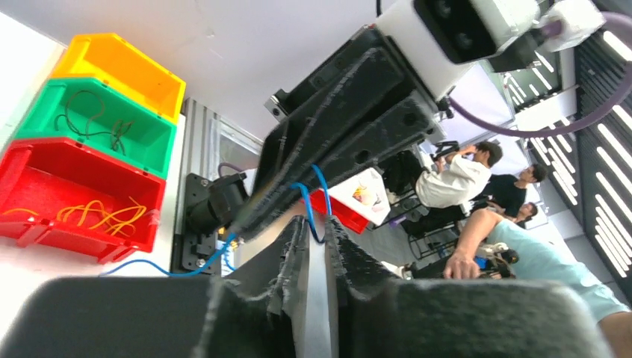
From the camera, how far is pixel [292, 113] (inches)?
Its depth is about 8.4 inches.
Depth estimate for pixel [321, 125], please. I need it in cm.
It's about 18.3 centimeters away.
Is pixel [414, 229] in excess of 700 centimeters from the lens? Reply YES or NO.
NO
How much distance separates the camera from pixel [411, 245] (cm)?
Somewhere near 384.4 centimeters.
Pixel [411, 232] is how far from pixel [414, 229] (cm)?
It comes to 6.4 centimeters.
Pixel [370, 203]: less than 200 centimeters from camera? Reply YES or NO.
YES
